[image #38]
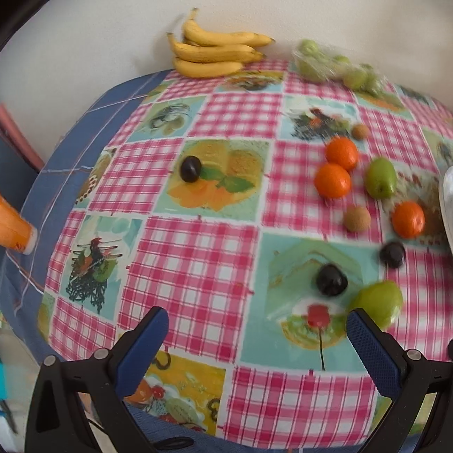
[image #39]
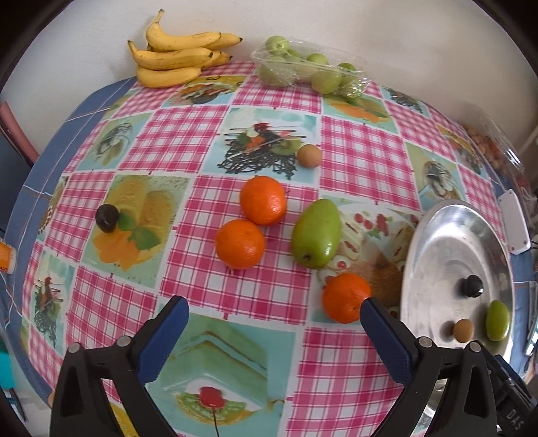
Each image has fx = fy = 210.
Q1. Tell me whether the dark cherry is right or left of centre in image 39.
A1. Left

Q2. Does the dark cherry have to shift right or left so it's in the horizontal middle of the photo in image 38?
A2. Left

